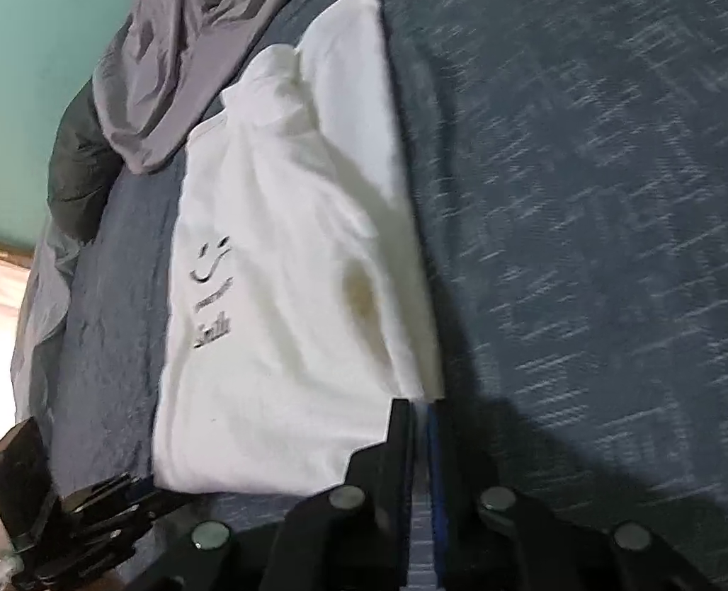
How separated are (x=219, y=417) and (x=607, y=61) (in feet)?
0.69

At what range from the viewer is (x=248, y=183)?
9.54 inches

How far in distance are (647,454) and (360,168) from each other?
0.16m

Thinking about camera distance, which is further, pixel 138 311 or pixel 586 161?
pixel 138 311

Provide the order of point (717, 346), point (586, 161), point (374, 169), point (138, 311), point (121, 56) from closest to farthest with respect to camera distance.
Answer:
point (717, 346) < point (586, 161) < point (374, 169) < point (138, 311) < point (121, 56)

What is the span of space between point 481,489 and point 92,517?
28.4cm

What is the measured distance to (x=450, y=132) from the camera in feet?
0.52

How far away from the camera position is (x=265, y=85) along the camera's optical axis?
259 mm

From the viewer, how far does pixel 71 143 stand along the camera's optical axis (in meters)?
0.82

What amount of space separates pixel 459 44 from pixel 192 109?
0.41 m

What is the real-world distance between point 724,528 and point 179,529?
0.31m

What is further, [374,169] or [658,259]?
[374,169]

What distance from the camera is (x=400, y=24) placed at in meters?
0.21

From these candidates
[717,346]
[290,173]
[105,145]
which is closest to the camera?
[717,346]

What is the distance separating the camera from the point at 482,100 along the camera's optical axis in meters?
0.15

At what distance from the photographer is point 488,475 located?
0.270 feet

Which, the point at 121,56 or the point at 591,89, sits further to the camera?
the point at 121,56

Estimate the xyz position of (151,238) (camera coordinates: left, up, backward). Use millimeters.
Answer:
(255, 67, -471)

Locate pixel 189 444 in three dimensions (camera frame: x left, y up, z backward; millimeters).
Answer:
(90, -73, -198)

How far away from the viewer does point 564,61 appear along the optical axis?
124 mm

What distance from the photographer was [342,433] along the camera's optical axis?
5.64 inches

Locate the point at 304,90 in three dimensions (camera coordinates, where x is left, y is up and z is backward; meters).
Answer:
(0.039, 0.126, -0.247)

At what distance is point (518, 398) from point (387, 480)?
0.05 m
